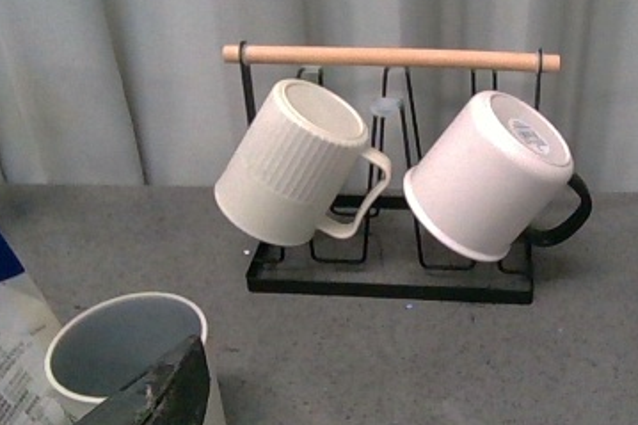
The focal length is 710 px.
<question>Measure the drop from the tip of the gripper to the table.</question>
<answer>0.281 m</answer>
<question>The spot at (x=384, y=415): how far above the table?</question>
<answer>0.000 m</answer>
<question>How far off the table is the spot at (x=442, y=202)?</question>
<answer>0.105 m</answer>
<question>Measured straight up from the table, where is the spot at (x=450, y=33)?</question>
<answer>0.145 m</answer>
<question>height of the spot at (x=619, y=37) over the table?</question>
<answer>0.148 m</answer>
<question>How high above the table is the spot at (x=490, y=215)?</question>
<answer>0.099 m</answer>
